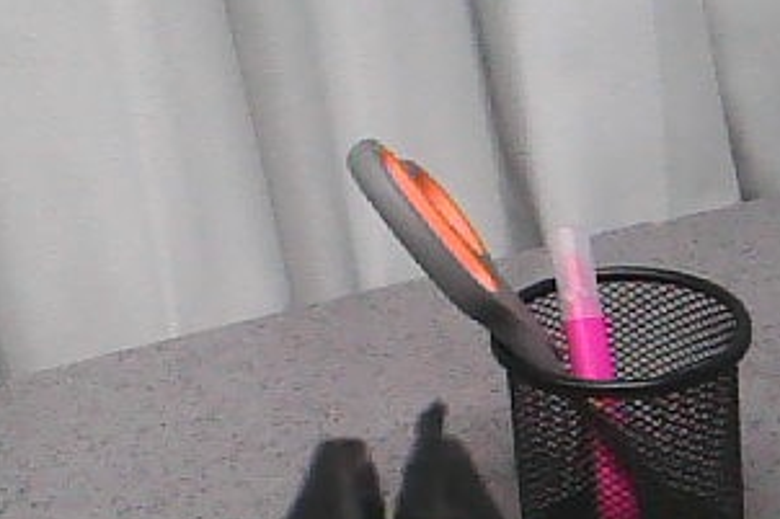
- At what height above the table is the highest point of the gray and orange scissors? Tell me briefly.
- Its top is 16.4cm up.
